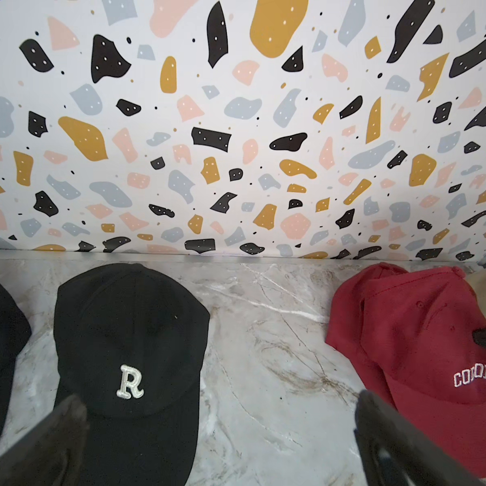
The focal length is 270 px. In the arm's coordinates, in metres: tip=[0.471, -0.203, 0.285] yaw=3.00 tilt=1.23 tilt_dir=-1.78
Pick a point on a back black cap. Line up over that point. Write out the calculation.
Back black cap: at (128, 337)
Going straight down, the gripper lands at: (177, 485)
Error right in the image ≈ -0.066 m
Error up in the image ≈ 0.107 m
Image right, in the arm's axes = (cos(yaw), sin(yaw)) = (cos(3.00), sin(3.00)) = (-0.990, 0.141)
Image up, in the arm's axes = (-sin(yaw), cos(yaw)) = (-0.141, -0.990)
Move = error right × image right + error up × image up = -0.066 × (-0.990, 0.141) + 0.107 × (-0.141, -0.990) = (0.050, -0.115) m
New position = tip + move = (0.471, -0.203) + (0.050, -0.115) = (0.521, -0.318) m
Distance to move = √(0.050² + (-0.115)²) = 0.125 m
Already lined up (within 0.02 m)? 0.125 ≥ 0.02, so no
